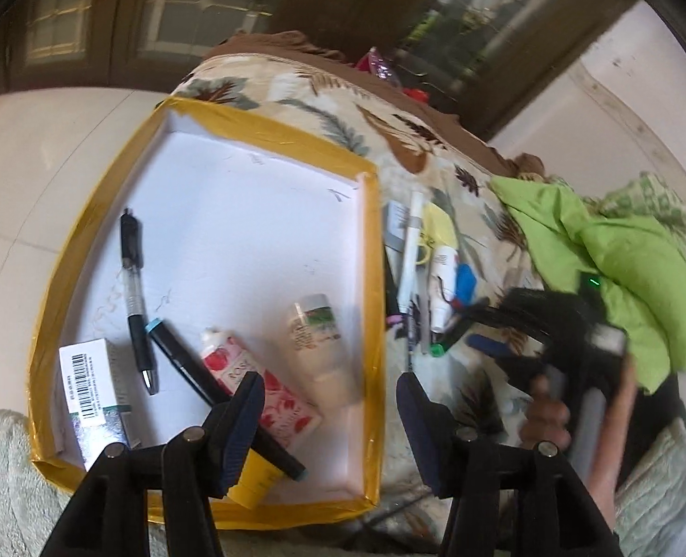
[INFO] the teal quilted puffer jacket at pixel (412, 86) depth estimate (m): Not in frame.
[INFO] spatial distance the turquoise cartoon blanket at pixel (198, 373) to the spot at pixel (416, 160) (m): Not visible.
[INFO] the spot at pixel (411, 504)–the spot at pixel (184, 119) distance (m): 0.39
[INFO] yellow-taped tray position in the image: (371, 289)
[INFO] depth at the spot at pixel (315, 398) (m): 0.20
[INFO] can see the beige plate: N.
